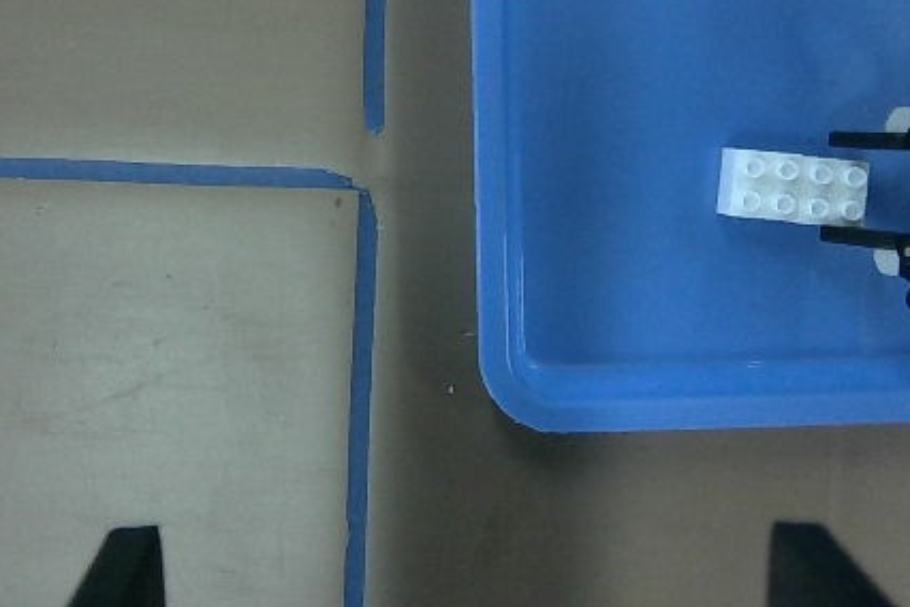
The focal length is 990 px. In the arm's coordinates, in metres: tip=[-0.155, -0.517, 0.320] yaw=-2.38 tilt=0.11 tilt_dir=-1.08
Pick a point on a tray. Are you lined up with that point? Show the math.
Tray: at (684, 5)
Where the gripper would land: (406, 292)
Error right in the picture: about 0.138 m
Error up in the picture: about 0.138 m
Picture right, in the arm's axes = (cos(yaw), sin(yaw)) = (cos(-2.38), sin(-2.38)) = (-0.724, -0.690)
Picture up, in the arm's axes = (-sin(yaw), cos(yaw)) = (0.690, -0.724)
Move = error right * picture right + error up * picture up = 0.138 * (-0.724, -0.690) + 0.138 * (0.690, -0.724) = (-0.005, -0.195) m
Goal = tip + move = (-0.155, -0.517) + (-0.005, -0.195) = (-0.160, -0.712) m
Distance to move = sqrt((-0.005)^2 + (-0.195)^2) = 0.195 m
Lined up (within 0.02 m)? 0.195 >= 0.02, so no
